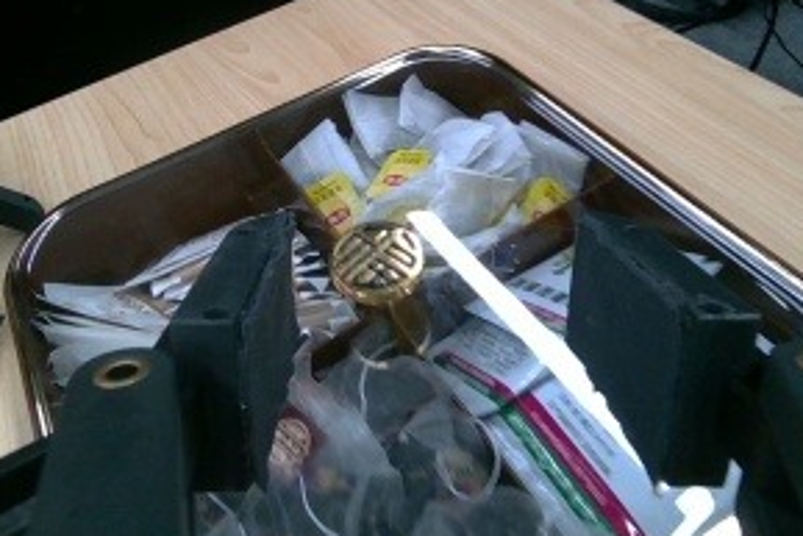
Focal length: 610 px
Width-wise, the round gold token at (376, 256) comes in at 3 centimetres.
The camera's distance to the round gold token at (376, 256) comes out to 21 centimetres.
